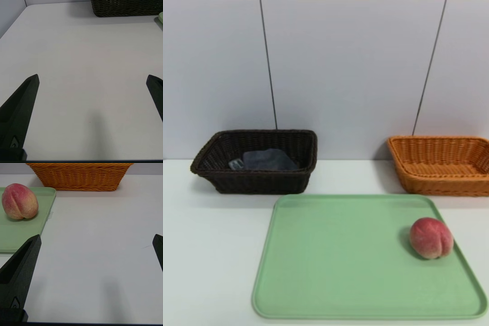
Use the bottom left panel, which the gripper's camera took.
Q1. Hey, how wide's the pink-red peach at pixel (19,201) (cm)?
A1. That'd be about 7.1cm.

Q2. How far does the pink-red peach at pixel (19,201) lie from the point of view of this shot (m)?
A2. 0.288m from the camera.

